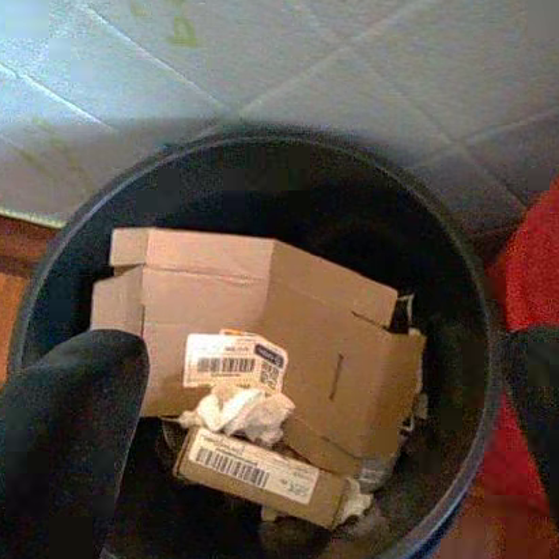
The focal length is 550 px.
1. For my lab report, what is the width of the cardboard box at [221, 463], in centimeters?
Probably around 4.0 centimeters.
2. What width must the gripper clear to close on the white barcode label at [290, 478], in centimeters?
Just about 2.7 centimeters.
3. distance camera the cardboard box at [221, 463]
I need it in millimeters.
I'd estimate 417 millimeters.
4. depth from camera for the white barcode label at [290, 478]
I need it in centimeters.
The camera is 42.4 centimeters from the white barcode label at [290, 478].
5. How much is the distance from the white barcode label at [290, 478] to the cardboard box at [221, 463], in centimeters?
approx 5.5 centimeters
